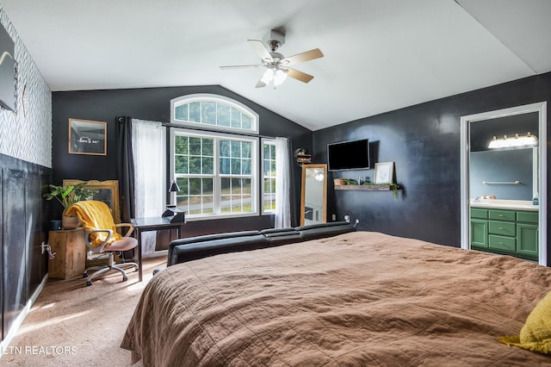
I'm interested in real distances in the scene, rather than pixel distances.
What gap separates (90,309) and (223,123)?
3.41 meters

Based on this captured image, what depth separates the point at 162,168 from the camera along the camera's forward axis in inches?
164

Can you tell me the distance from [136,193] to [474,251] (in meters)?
4.07

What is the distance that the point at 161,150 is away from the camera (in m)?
4.18

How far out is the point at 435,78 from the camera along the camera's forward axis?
10.7 ft

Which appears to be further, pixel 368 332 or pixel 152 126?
pixel 152 126

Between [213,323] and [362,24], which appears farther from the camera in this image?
[362,24]

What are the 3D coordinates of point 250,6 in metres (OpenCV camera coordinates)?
(-0.23, -1.61, 2.36)

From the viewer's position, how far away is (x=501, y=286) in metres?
1.19

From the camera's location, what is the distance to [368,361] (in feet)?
2.21

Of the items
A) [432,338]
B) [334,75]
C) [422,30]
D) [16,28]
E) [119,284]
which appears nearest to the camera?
[432,338]

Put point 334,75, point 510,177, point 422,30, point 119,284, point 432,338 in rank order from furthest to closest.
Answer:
1. point 510,177
2. point 334,75
3. point 119,284
4. point 422,30
5. point 432,338

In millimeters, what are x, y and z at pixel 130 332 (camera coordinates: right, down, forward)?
(-889, 910, 1585)

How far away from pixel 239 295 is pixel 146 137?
3.68 m

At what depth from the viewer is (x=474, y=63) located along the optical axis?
9.31 ft

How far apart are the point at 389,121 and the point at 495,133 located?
1.85 meters

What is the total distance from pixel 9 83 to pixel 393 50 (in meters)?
3.54

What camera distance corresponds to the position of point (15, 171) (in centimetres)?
210

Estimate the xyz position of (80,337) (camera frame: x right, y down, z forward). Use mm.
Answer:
(-1516, 1195, 2012)

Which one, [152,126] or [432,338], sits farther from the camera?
[152,126]

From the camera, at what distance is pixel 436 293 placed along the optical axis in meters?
1.10

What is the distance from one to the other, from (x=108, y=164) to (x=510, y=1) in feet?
15.5

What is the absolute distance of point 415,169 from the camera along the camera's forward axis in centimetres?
397
